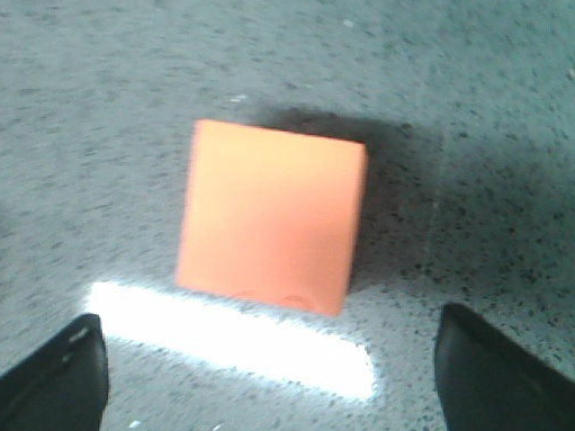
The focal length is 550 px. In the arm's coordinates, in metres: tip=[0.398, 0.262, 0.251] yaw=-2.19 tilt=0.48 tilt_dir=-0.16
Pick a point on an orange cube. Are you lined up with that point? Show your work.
Orange cube: at (275, 196)
Where the gripper would land: (331, 308)
Offset right in the image ~ -0.017 m
Offset up in the image ~ 0.039 m
Image right, in the arm's axes = (cos(yaw), sin(yaw)) = (cos(-2.19), sin(-2.19)) = (-0.580, -0.814)
Image up, in the arm's axes = (-sin(yaw), cos(yaw)) = (0.814, -0.580)
Move = offset right * image right + offset up * image up = -0.017 * (-0.580, -0.814) + 0.039 * (0.814, -0.580) = (0.042, -0.009) m
New position = tip + move = (0.398, 0.262) + (0.042, -0.009) = (0.440, 0.253) m
Length of the move = sqrt(0.042**2 + (-0.009)**2) = 0.043 m
Lined up (within 0.02 m)? 0.043 >= 0.02, so no
